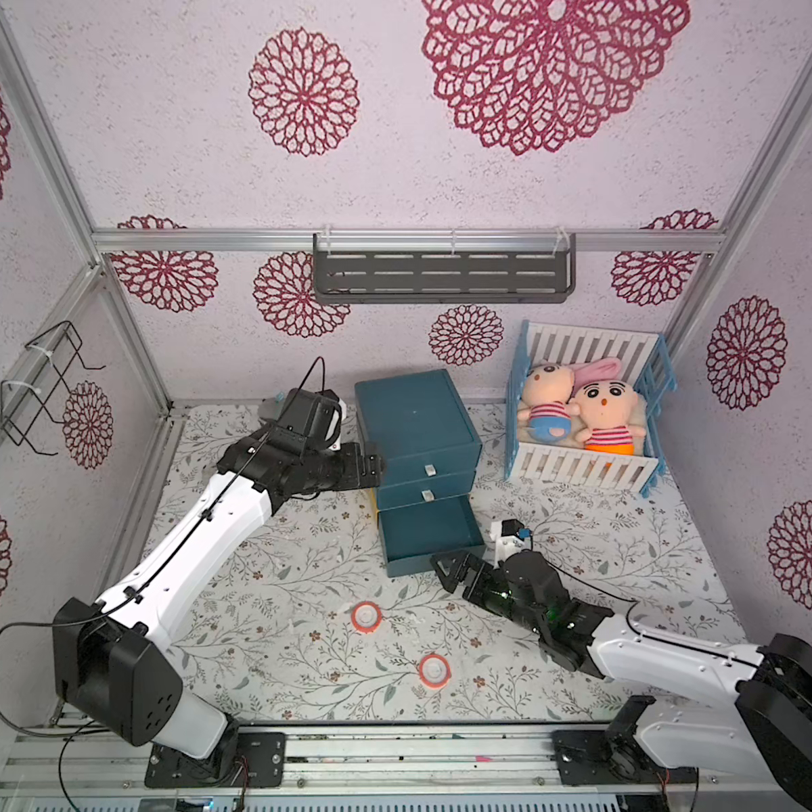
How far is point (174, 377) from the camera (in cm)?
123.0
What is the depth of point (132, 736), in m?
0.43
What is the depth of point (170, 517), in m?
1.04
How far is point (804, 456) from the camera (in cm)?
80.9
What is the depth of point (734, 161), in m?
0.87
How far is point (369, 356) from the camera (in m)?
1.19
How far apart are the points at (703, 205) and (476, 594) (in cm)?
82.4
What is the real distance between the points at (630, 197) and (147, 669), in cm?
103.5
